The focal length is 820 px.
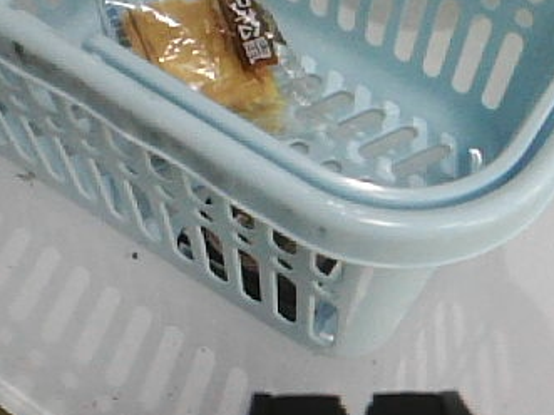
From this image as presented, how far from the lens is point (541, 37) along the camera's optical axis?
15.44 inches

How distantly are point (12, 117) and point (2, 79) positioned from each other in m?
0.045

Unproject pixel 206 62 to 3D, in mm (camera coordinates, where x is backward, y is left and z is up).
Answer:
(-426, 35, 73)

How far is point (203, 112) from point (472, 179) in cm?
8.1

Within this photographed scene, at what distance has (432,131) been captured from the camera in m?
0.471

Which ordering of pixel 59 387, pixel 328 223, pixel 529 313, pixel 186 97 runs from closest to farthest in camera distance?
pixel 328 223
pixel 186 97
pixel 59 387
pixel 529 313

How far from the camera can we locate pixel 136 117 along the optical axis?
249 millimetres

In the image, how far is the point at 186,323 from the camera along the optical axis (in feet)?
1.345

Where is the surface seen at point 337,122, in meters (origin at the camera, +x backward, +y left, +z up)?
(-0.471, -0.035, 0.048)

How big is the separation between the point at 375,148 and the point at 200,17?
0.388 ft

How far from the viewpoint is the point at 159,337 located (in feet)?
1.331

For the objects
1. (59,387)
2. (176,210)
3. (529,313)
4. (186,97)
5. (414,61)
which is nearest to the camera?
(186,97)

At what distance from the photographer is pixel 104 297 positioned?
41.6 centimetres

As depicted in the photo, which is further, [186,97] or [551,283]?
[551,283]

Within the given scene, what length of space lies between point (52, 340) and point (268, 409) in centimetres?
31.5

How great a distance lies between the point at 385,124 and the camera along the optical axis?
18.59 inches

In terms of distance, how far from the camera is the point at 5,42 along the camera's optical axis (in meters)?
0.264

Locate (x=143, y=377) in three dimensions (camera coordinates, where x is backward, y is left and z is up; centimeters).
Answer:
(-39.5, 6.3, -8.0)

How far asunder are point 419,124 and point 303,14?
9.5 cm

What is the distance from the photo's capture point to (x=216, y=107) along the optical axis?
0.810 feet

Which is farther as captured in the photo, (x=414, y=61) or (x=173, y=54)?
(x=414, y=61)

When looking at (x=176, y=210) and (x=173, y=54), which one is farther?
(x=173, y=54)

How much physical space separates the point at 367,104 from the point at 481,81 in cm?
7.0
